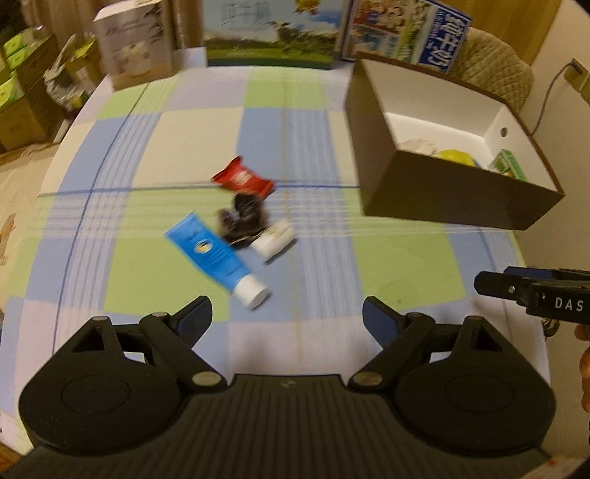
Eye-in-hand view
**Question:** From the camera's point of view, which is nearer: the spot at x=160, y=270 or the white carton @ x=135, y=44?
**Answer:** spot at x=160, y=270

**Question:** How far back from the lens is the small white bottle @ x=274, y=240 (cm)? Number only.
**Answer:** 29.0

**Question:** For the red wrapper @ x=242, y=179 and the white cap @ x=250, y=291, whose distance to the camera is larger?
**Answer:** red wrapper

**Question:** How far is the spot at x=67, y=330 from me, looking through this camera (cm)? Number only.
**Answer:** 23.0

